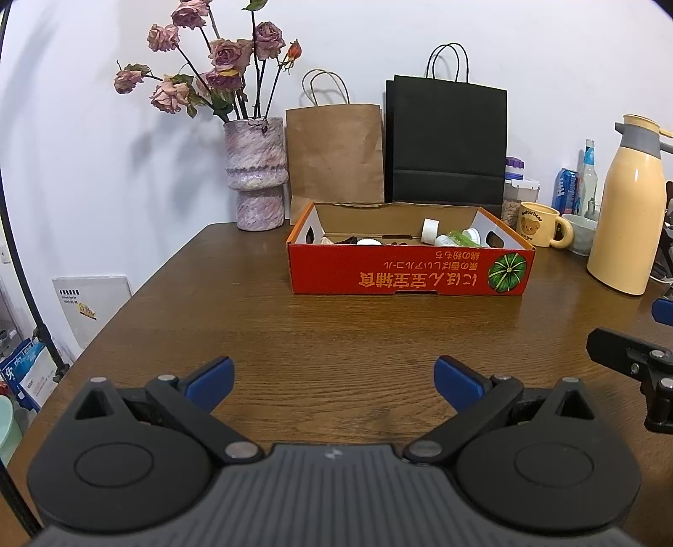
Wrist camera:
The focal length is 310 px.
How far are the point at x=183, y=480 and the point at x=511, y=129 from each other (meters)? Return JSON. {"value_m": 0.875}
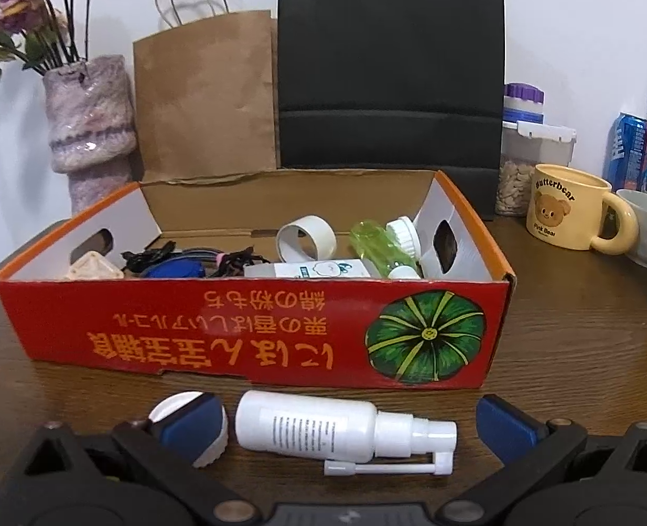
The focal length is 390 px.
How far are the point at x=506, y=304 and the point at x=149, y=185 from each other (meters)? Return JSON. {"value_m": 0.383}
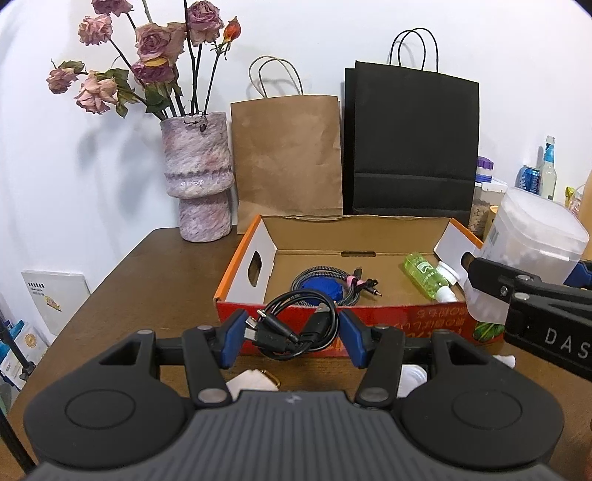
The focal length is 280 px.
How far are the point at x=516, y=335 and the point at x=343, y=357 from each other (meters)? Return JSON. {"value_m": 0.199}
